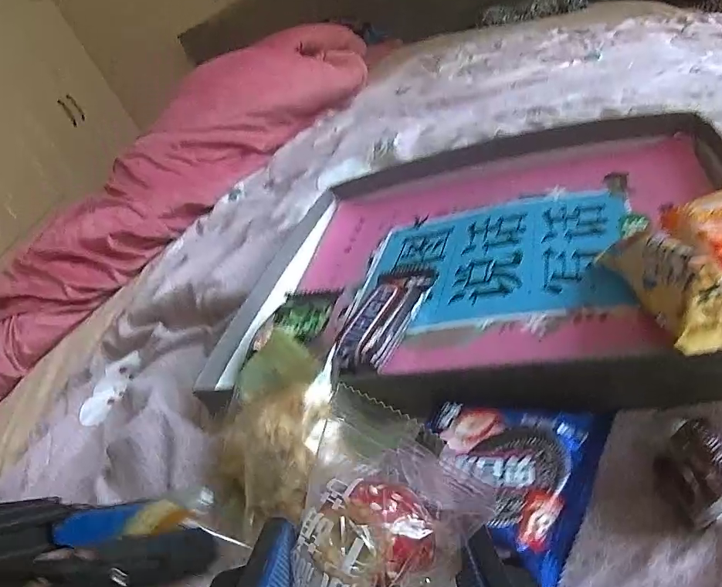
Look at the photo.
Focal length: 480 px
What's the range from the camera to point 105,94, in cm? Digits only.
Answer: 248.0
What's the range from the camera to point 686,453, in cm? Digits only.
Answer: 11.7
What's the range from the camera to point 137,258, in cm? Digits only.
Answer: 73.0
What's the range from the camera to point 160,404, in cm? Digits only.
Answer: 26.0
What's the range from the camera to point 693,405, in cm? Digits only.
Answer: 13.7
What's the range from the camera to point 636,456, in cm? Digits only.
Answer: 13.8
